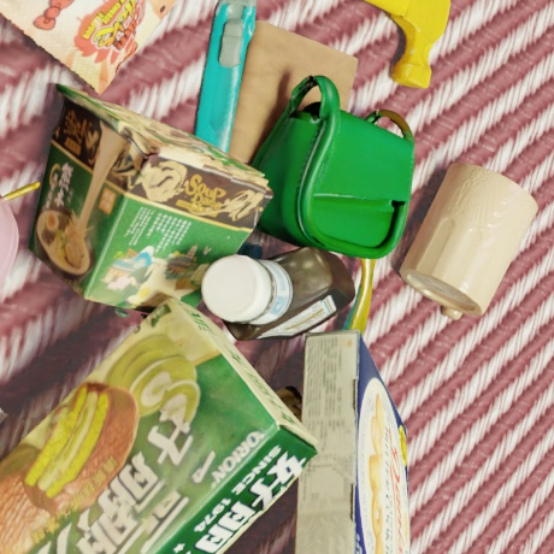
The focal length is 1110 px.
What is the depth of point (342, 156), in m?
0.770
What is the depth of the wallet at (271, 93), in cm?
81.1
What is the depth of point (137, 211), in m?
0.624
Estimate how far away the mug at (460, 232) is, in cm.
95.1
